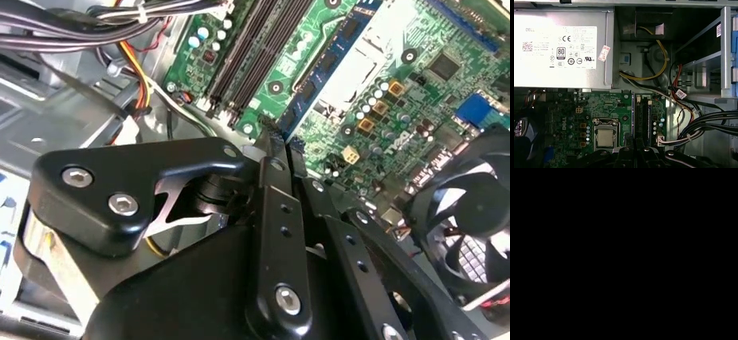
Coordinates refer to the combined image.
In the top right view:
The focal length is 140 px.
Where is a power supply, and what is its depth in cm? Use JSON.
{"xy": [559, 48], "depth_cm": 13.6}
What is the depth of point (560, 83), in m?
0.136
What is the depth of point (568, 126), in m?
0.271
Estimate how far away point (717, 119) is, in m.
0.196
